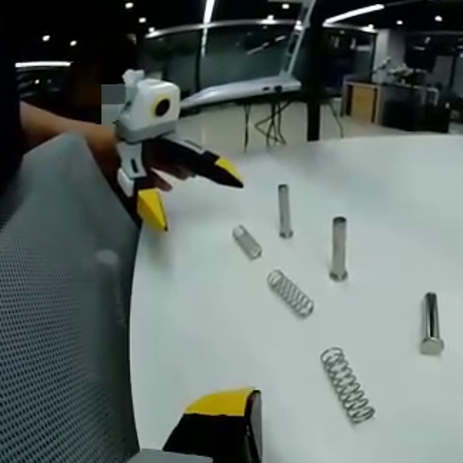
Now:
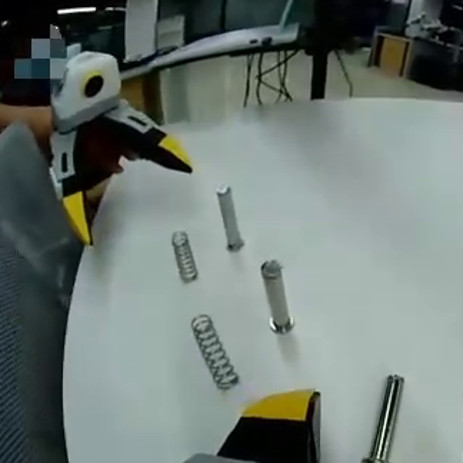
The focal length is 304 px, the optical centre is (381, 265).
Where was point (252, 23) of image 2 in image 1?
[226, 79]
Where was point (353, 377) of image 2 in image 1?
[399, 301]
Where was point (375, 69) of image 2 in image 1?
[347, 118]
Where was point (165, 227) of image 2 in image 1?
[219, 230]
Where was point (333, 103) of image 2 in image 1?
[331, 142]
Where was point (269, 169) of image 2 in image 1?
[295, 190]
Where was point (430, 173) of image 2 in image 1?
[422, 187]
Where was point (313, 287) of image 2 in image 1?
[355, 255]
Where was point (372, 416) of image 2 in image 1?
[418, 322]
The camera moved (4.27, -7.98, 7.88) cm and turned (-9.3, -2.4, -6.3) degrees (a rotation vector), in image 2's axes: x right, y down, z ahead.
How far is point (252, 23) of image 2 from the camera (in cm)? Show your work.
Match in image 1: (226, 79)
Lens distortion: too large to triangulate
Depth by eye ≈ 307.8 cm
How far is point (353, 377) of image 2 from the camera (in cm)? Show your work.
Match in image 1: (399, 301)
Lens distortion: too large to triangulate
Depth by eye ≈ 18.2 cm
